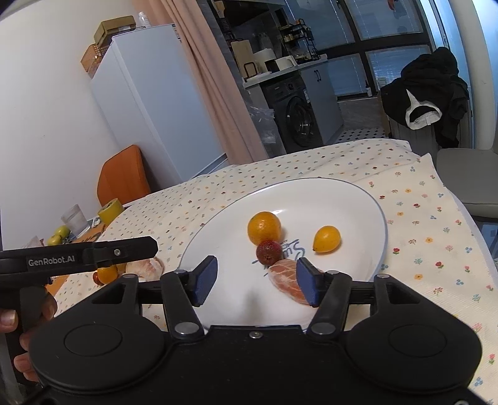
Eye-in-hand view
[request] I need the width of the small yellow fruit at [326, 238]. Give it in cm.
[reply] Just about 2.6 cm.
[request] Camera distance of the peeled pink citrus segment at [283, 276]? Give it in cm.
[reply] Somewhere near 18.1 cm.
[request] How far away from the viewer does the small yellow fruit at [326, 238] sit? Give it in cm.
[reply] Estimated at 20.6 cm.
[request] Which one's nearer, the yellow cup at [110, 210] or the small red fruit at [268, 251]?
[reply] The small red fruit, it seems.
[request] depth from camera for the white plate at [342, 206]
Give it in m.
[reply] Close to 0.235 m.
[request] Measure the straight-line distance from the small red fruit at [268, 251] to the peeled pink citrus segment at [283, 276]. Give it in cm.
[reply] Approximately 4.0 cm.
